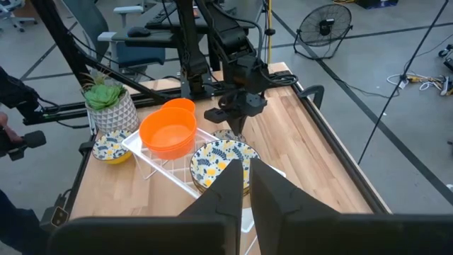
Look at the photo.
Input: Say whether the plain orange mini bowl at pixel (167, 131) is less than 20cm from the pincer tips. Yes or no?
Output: No.
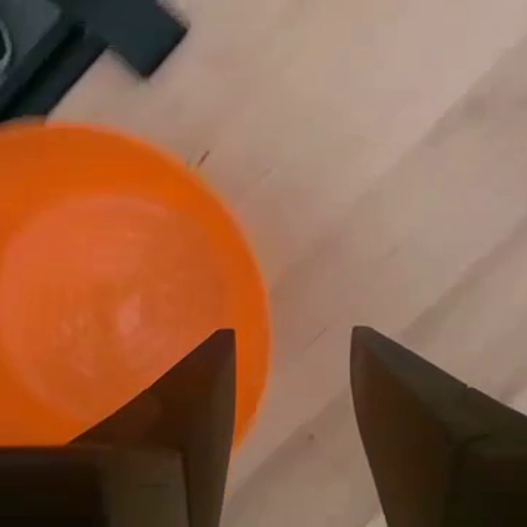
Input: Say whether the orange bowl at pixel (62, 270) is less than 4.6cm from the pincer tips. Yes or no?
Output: No.
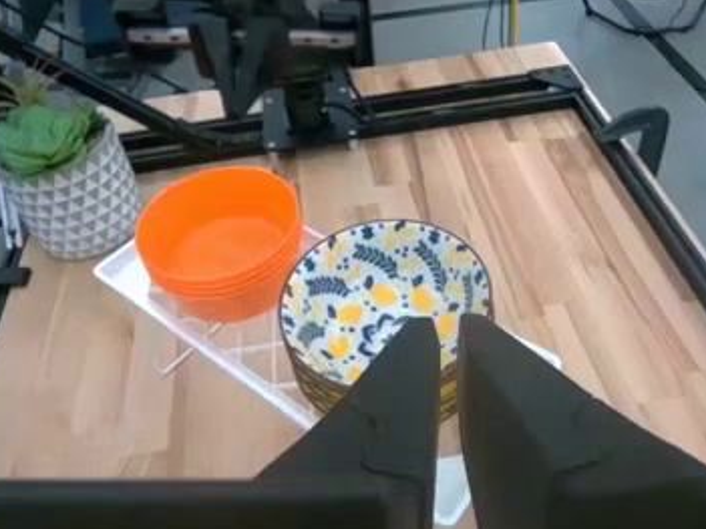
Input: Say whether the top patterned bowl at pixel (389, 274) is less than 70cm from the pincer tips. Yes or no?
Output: Yes.
